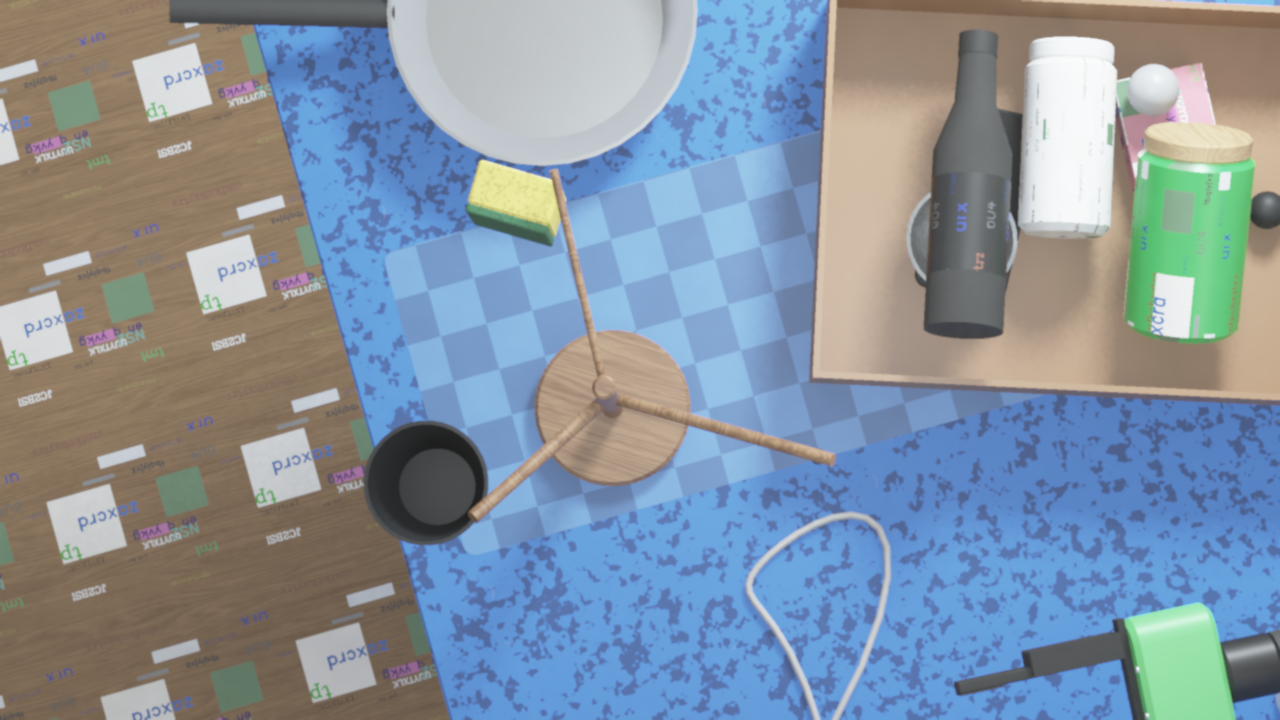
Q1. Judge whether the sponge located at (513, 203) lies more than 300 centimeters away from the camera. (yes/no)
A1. no

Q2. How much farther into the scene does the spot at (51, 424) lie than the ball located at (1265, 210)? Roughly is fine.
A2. The spot at (51, 424) is 91 centimeters farther back.

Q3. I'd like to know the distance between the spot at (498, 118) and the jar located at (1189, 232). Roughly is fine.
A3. Best guess: 54 centimeters.

